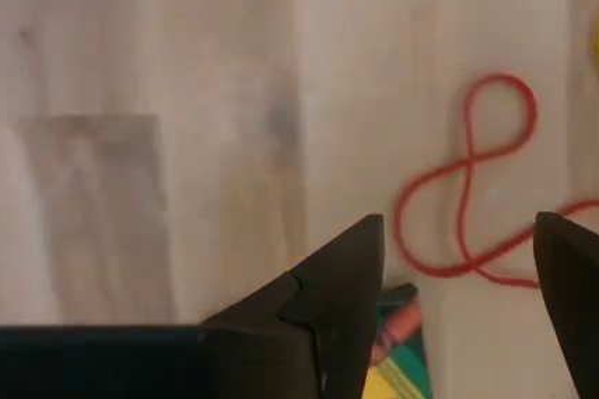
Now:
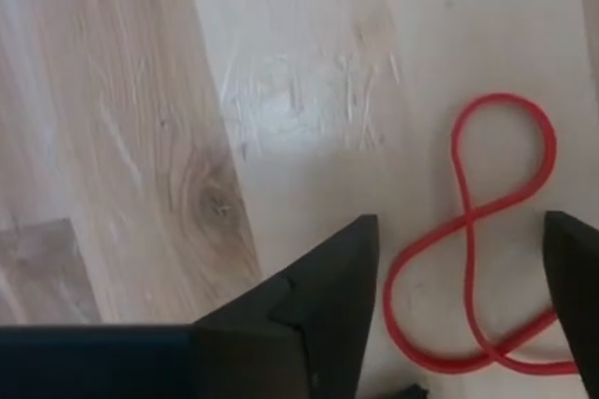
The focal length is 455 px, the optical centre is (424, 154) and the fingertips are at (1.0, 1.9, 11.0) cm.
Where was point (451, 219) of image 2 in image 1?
[455, 160]
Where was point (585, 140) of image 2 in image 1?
[556, 120]
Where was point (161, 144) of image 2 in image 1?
[245, 70]
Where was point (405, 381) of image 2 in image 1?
[402, 280]
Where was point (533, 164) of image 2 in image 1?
[520, 129]
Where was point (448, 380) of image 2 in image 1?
[435, 281]
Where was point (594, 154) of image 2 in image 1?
[561, 131]
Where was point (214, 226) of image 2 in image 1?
[276, 136]
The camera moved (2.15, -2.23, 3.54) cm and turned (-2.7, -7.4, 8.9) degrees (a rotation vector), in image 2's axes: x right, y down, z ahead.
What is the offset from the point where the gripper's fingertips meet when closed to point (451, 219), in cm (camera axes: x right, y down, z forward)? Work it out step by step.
Same point in image 1: (455, 160)
Lens distortion: small
Without the rotation = (455, 160) rotated by (2.7, 7.4, -8.9) degrees = (514, 129)
Shift in y = 129 - 219 = -90 px
Pixels from centre = 129 - 154 = -25 px
Depth = (focal length × move down - pixels from centre × move ahead) / shift = (455 × (-2.23) - (-25) × 3.54) / (-90) = (-1014.65 - (-88.5)) / (-90) = -926.15 / (-90) = 10.3 cm
Right of the camera = (x - centre x) × depth / focal length = (451 - 424) × 10.3 / 455 = 0.6 cm
Down from the camera = (y - centre y) × depth / focal length = (219 - 154) × 10.3 / 455 = 1.5 cm
From the fingertips = (right, down, depth) - fingertips = (0.6, 1.5, 10.3) - (1.0, 1.9, 11.0) = (-0.4, -0.4, -0.7) cm
Between the fingers? yes
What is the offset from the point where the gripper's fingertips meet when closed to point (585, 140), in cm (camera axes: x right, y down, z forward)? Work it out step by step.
Same point in image 1: (556, 120)
Lens distortion: small
Without the rotation = (556, 120) rotated by (2.7, 7.4, -8.9) degrees = (614, 70)
Shift in y = 70 - 140 = -70 px
Pixels from centre = 70 - 154 = -84 px
Depth = (focal length × move down - pixels from centre × move ahead) / shift = (455 × (-2.23) - (-84) × 3.54) / (-70) = (-1014.65 - (-297.36)) / (-70) = -717.29 / (-70) = 10.2 cm
Right of the camera = (x - centre x) × depth / focal length = (585 - 424) × 10.2 / 455 = 3.6 cm
Down from the camera = (y - centre y) × depth / focal length = (140 - 154) × 10.2 / 455 = -0.3 cm
From the fingertips = (right, down, depth) - fingertips = (3.6, -0.3, 10.2) - (1.0, 1.9, 11.0) = (2.6, -2.2, -0.8) cm
Between the fingers? no
